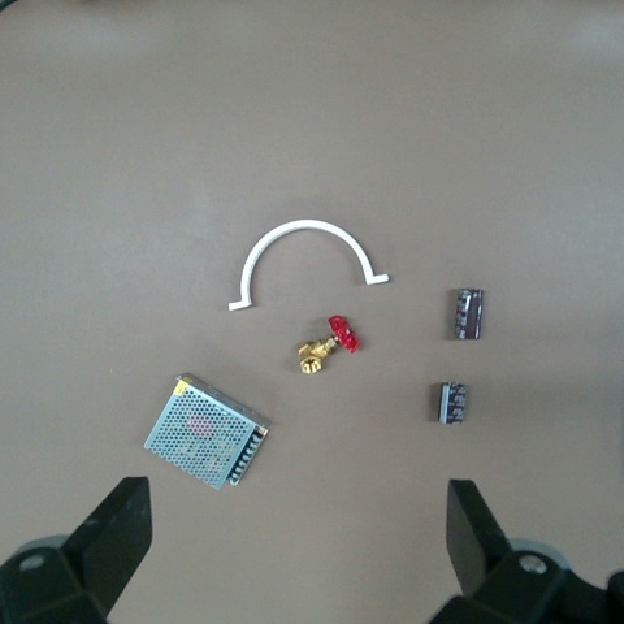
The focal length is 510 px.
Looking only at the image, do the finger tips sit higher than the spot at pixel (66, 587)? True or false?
true
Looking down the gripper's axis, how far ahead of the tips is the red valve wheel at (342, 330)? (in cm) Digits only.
43.7
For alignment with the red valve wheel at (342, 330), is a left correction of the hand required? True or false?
false
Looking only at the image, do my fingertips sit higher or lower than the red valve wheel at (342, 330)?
lower
